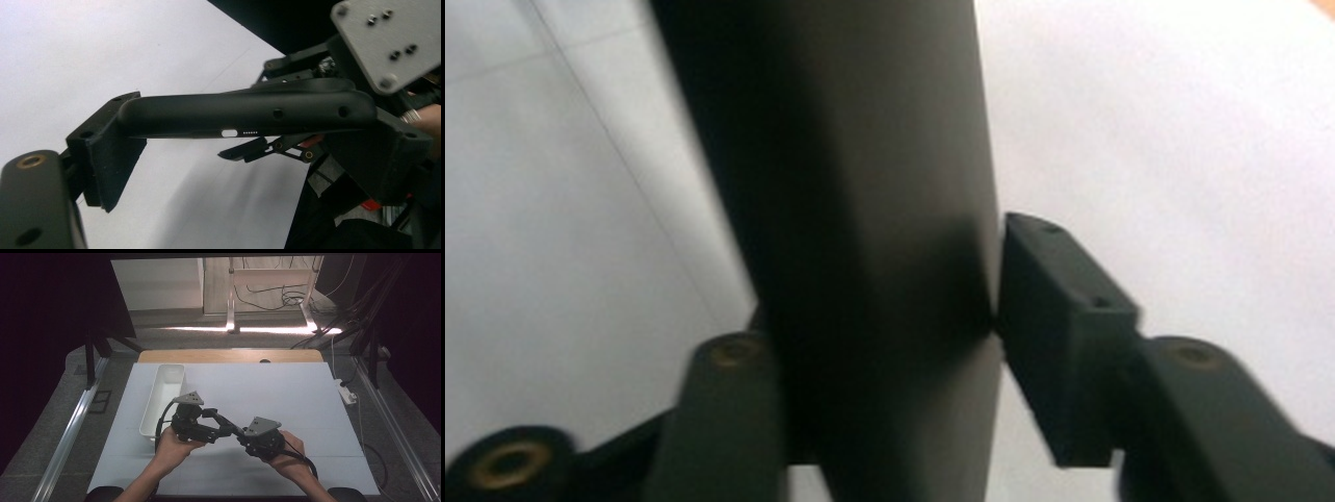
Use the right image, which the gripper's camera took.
measured depth of the slab at <830, 155> ... 56 mm
distance camera to point <1299, 398> ... 219 mm
farther from lens, point <843, 292> or point <1278, 387> ... Point <1278, 387>
